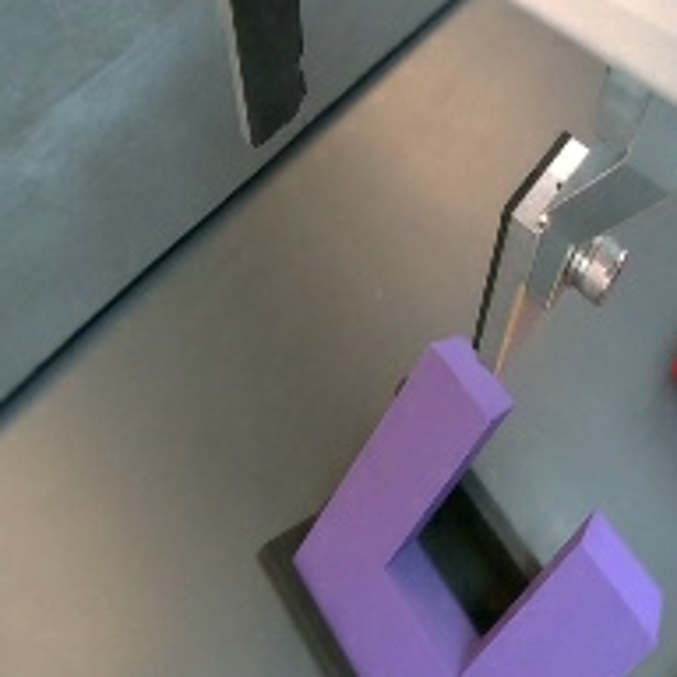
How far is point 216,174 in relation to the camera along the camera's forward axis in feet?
1.08

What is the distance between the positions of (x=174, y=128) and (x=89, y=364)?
112mm

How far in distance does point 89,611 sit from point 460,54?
0.33 metres

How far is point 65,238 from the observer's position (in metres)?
0.30

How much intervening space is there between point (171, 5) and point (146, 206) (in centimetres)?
8.5

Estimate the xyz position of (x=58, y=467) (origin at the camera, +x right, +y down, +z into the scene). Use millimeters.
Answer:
(-151, 52, 297)

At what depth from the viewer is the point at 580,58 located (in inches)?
14.00

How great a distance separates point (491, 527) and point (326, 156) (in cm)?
20.1

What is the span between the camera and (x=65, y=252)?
30.4 centimetres

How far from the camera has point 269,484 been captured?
285 millimetres

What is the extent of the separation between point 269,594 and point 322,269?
0.14 metres

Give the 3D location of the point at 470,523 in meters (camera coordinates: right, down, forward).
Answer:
(0.060, 0.063, 0.248)

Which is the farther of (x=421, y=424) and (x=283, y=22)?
(x=421, y=424)

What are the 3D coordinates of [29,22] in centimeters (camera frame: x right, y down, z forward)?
(-16.0, -12.3, 28.3)

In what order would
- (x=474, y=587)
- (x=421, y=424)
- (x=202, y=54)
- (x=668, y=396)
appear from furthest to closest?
(x=202, y=54) > (x=668, y=396) > (x=474, y=587) > (x=421, y=424)

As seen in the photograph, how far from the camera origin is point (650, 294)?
0.987 feet

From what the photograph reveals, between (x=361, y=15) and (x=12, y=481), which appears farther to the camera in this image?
(x=361, y=15)

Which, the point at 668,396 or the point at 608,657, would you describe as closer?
the point at 608,657

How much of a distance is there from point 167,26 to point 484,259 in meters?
0.20

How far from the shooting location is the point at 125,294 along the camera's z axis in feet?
1.07

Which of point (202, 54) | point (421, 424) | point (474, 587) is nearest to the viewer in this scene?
point (421, 424)

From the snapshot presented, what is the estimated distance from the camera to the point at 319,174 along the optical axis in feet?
1.12

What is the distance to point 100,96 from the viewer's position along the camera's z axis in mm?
299
